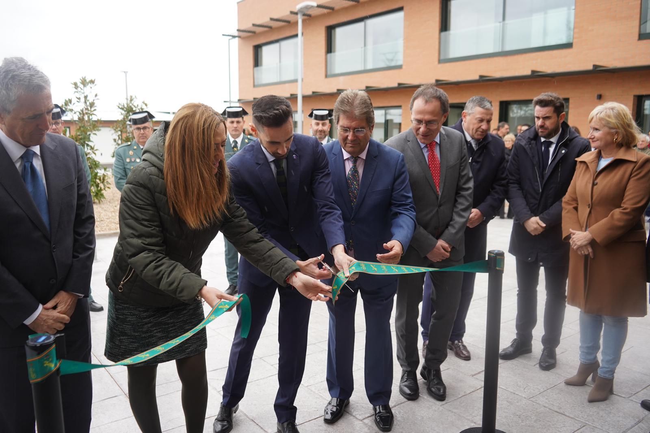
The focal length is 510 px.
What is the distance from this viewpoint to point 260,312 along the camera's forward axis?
10.7 feet

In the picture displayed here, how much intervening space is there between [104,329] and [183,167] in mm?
3466

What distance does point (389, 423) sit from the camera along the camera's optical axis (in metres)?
3.25

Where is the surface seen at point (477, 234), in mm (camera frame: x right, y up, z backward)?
(1318, -160, -4395)

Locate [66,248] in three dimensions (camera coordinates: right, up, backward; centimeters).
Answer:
(-124, -15, -245)

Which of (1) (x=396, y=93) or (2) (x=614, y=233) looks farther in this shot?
(1) (x=396, y=93)

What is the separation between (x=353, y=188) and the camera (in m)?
3.33

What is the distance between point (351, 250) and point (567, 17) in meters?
13.3

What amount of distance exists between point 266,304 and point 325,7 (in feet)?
63.6

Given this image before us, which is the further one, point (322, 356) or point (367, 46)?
point (367, 46)

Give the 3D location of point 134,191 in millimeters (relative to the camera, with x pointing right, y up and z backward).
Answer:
(-877, 117, -2338)

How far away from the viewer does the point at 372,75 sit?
19.5 m

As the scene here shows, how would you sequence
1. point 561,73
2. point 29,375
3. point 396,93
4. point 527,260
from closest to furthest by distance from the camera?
point 29,375, point 527,260, point 561,73, point 396,93

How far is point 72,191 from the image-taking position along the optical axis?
251 centimetres

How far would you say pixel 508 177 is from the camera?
14.7 feet

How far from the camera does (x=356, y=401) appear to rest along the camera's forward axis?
3629 millimetres

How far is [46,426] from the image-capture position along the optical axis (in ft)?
6.07

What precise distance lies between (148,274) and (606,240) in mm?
3088

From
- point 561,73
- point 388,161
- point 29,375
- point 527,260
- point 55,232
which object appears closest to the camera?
point 29,375

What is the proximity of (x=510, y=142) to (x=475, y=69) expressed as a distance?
17.2 feet

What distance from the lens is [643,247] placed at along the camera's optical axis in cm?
368

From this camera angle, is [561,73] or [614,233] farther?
[561,73]

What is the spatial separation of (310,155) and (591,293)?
232cm
